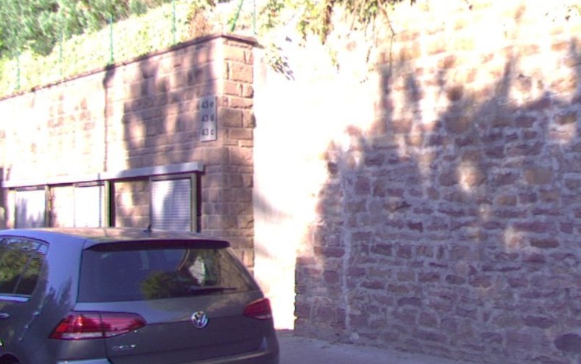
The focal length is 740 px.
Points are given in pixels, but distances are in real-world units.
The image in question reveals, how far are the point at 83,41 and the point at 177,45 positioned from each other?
606 cm

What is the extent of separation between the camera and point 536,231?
6296mm

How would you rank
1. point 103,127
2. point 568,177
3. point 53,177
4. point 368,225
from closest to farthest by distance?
1. point 568,177
2. point 368,225
3. point 103,127
4. point 53,177

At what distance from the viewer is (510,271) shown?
21.6 feet

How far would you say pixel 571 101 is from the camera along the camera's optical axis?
19.7 feet

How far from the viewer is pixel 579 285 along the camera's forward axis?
5992mm

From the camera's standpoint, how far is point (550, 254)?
20.5ft

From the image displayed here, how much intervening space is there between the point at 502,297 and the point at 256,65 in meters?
5.49

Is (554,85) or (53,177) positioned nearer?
(554,85)

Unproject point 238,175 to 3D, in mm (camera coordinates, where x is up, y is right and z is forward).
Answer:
(82, -671, 10557)

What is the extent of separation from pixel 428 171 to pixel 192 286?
3220 mm

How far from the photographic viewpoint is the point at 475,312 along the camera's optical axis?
6.87 m

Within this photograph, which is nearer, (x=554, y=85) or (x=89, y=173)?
(x=554, y=85)

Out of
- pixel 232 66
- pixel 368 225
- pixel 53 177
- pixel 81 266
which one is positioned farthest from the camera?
pixel 53 177

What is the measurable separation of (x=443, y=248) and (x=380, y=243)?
0.87 metres

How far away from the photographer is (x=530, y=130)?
20.7ft

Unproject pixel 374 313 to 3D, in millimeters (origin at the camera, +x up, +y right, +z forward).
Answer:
(-1383, 914, 7949)

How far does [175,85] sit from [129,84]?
1.45 metres

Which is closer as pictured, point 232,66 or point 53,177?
point 232,66

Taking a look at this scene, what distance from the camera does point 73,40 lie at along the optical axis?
16.7 meters

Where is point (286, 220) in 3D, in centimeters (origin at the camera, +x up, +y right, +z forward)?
(-55, -2, 1110)

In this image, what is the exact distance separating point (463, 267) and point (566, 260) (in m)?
1.14

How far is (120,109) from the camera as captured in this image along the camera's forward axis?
1262 centimetres
